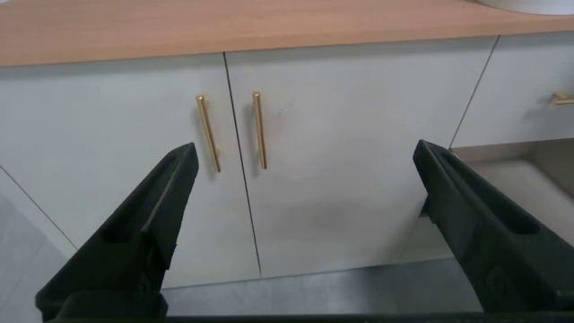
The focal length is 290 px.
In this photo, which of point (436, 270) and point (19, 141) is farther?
point (436, 270)

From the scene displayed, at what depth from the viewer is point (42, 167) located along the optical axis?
45.5cm

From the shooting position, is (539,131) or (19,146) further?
(539,131)

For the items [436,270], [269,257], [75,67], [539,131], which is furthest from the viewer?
[436,270]

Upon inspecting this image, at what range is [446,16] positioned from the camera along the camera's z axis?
41.9 centimetres

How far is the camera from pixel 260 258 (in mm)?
751

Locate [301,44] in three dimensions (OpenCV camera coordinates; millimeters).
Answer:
(20, -152, 370)

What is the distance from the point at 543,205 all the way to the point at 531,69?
0.383 m

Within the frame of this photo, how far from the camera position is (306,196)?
0.605 m

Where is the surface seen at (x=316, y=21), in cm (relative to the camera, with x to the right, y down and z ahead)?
(4.0, -19.3, 39.5)

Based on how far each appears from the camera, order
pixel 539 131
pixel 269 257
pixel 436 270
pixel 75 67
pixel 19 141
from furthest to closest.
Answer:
pixel 436 270 > pixel 269 257 > pixel 539 131 > pixel 19 141 > pixel 75 67

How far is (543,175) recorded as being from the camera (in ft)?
2.399

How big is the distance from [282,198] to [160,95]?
30.6 centimetres

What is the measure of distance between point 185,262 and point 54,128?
42.1 centimetres

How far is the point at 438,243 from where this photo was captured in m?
0.816

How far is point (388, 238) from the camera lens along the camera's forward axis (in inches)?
30.03

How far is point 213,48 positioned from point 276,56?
8.4 cm

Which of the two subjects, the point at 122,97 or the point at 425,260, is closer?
the point at 122,97

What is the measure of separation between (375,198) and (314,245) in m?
0.203

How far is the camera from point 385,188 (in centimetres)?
62.4

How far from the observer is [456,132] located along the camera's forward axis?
544mm

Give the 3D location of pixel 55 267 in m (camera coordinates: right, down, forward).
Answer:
(-0.474, 0.213, 0.591)

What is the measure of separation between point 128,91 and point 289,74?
22.0 cm
